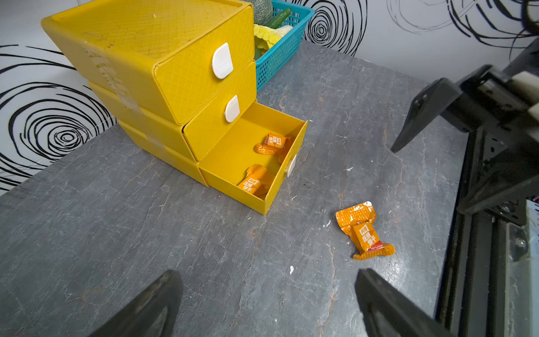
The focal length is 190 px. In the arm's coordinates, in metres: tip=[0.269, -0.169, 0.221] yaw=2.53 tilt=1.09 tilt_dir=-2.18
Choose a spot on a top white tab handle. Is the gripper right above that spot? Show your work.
Top white tab handle: pixel (221, 61)
Spot straight below the gripper: (267, 300)
Gap right in the picture ≈ -0.060 m
Gap up in the picture ≈ 0.240 m
Picture right, in the arm's axes = (cos(yaw), sin(yaw)) = (cos(2.53), sin(2.53)) = (-0.819, 0.574)
Picture up, in the arm's axes = (-sin(yaw), cos(yaw)) = (-0.574, -0.819)
Move = gap right × picture right + gap up × picture up = -0.060 × (-0.819, 0.574) + 0.240 × (-0.574, -0.819) = (-0.089, -0.231) m
New position = tip + move = (0.269, -0.169) + (-0.089, -0.231) = (0.180, -0.400) m
Length of the move = √((-0.089)² + (-0.231)²) = 0.248 m
Lined up (within 0.02 m)? 0.248 ≥ 0.02, so no
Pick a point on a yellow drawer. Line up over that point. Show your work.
Yellow drawer: pixel (143, 47)
Spot straight below the gripper: (267, 300)
Gap right in the picture ≈ -0.138 m
Gap up in the picture ≈ 0.212 m
Picture right, in the arm's axes = (cos(yaw), sin(yaw)) = (cos(2.53), sin(2.53)) = (-0.819, 0.574)
Picture up, in the arm's axes = (-sin(yaw), cos(yaw)) = (-0.574, -0.819)
Move = gap right × picture right + gap up × picture up = -0.138 × (-0.819, 0.574) + 0.212 × (-0.574, -0.819) = (-0.009, -0.253) m
New position = tip + move = (0.269, -0.169) + (-0.009, -0.253) = (0.260, -0.422) m
Length of the move = √((-0.009)² + (-0.253)²) = 0.253 m
Lined up to begin with (within 0.02 m)? 0.253 ≥ 0.02, so no
